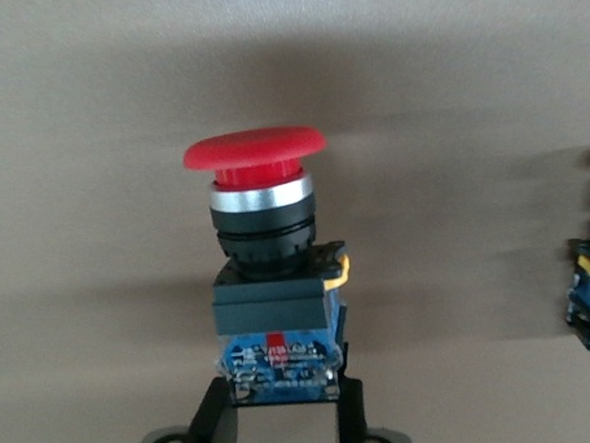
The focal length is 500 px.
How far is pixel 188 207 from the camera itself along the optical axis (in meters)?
0.20

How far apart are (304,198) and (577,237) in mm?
122

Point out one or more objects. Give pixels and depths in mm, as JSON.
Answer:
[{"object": "red button", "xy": [256, 206], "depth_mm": 140}]

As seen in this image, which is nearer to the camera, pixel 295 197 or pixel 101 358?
pixel 295 197

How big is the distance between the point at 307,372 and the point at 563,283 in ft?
0.40

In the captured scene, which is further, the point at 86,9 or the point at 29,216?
the point at 29,216

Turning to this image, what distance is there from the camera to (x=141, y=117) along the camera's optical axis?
0.19 metres

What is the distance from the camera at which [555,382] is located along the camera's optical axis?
0.717 ft

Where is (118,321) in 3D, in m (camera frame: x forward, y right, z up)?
(0.219, -0.076, -0.043)

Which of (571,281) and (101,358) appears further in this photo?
(101,358)

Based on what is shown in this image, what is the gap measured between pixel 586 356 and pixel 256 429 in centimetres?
15.3

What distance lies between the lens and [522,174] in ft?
0.61

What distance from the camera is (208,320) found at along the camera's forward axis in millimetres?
216

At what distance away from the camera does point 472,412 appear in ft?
0.74

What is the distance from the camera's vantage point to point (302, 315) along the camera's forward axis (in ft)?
0.47

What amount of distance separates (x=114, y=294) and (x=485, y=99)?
167mm

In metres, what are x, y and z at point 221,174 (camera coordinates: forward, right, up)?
(0.145, -0.021, 0.013)

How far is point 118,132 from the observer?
19.0cm
